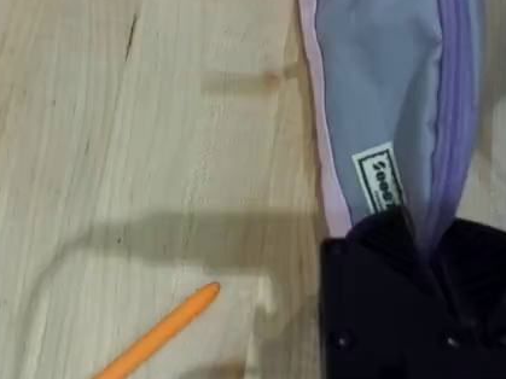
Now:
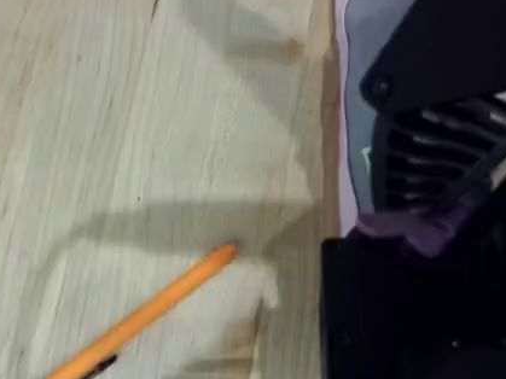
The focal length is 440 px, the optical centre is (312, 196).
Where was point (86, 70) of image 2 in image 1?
[61, 114]
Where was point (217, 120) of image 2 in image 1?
[196, 157]
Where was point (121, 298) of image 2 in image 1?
[104, 343]
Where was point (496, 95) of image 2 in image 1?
moved
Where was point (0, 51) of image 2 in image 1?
out of view
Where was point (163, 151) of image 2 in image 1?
[142, 191]
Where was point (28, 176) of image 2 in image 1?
[6, 224]
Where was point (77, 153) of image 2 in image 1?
[55, 198]
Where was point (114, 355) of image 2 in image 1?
out of view
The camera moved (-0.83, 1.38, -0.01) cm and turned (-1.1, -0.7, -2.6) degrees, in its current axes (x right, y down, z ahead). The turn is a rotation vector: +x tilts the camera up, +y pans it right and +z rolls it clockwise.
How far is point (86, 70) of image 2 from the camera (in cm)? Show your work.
In image 1: (61, 114)
Lens distortion: small
Without the rotation = (61, 114) rotated by (1.1, 0.7, 2.6) degrees = (71, 95)
Shift in y = 95 − 70 = 25 px
Pixels from centre = 95 − 196 = -101 px
Depth = (focal length × move down − pixels from centre × move ahead) ÷ shift = (440 × 1.38 − (-101) × (-0.01)) ÷ 25 = (607.2 − 1.01) ÷ 25 = 606.19 ÷ 25 = 24.2 cm
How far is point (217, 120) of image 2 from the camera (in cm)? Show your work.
In image 1: (196, 157)
Lens distortion: small
Without the rotation = (196, 157) rotated by (1.1, 0.7, 2.6) degrees = (204, 144)
Shift in y = 144 − 120 = 24 px
Pixels from centre = 144 − 196 = -52 px
Depth = (focal length × move down − pixels from centre × move ahead) ÷ shift = (440 × 1.38 − (-52) × (-0.01)) ÷ 24 = (607.2 − 0.52) ÷ 24 = 606.68 ÷ 24 = 25.3 cm
